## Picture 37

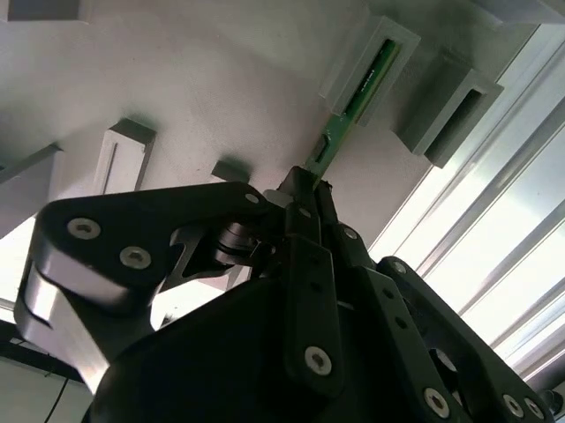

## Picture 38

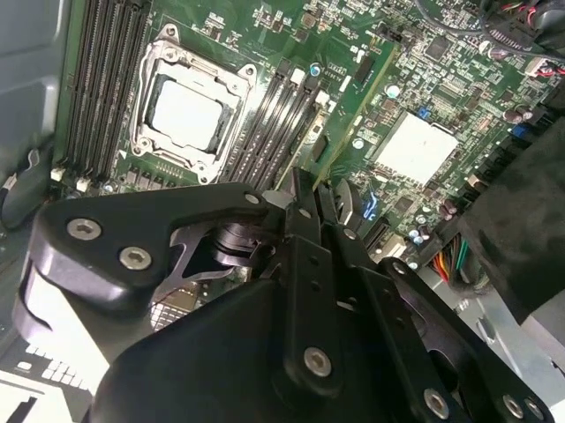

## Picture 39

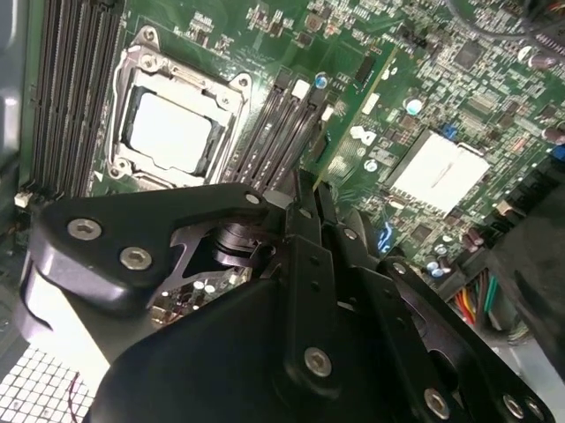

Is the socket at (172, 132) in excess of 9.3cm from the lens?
Yes.
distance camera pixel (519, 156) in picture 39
Approximately 21.5cm.
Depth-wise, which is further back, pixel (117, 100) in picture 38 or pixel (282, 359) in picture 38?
Pixel (117, 100) in picture 38.
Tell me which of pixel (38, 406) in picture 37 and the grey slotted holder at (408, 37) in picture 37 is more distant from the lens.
Pixel (38, 406) in picture 37.
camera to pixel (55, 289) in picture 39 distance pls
Approximately 6.9cm.
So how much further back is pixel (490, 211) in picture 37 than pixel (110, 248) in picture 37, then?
Approximately 10.6cm.
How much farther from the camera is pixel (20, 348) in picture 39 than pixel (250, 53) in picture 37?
9.5cm.
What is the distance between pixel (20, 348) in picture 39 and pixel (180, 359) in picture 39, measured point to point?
Approximately 24.6cm.
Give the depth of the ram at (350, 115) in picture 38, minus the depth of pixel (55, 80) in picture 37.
10.2cm.
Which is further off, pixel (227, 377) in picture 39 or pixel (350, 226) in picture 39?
Pixel (350, 226) in picture 39.
